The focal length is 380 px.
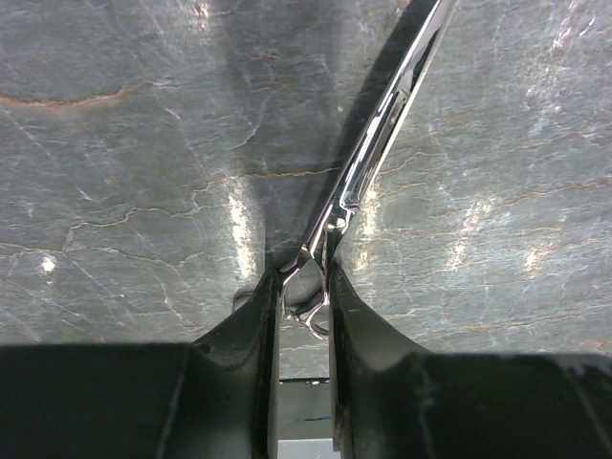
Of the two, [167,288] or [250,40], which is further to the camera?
[167,288]

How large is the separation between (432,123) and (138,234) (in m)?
0.102

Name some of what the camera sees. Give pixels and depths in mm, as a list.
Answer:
- bench [125,191]: 115 mm
- loose scissors [375,143]: 103 mm

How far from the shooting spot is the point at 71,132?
9.9 cm

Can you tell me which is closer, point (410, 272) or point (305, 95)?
point (305, 95)

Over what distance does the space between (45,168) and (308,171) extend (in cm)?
7.6

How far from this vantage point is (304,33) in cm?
8.3

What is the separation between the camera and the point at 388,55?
8.8 centimetres

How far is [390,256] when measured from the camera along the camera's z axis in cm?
14.3

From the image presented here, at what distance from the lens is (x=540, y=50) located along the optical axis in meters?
0.088

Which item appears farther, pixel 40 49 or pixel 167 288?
pixel 167 288

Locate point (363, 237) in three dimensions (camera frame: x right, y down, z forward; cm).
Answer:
(1.9, 0.2, 13.5)

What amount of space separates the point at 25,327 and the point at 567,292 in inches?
9.86

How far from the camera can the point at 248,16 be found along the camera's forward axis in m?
0.080

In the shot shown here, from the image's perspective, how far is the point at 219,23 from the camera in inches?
3.19

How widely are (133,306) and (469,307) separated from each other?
15.2 cm

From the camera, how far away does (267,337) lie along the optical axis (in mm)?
85

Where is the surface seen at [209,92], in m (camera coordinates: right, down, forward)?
(-0.025, -0.034, 0.092)
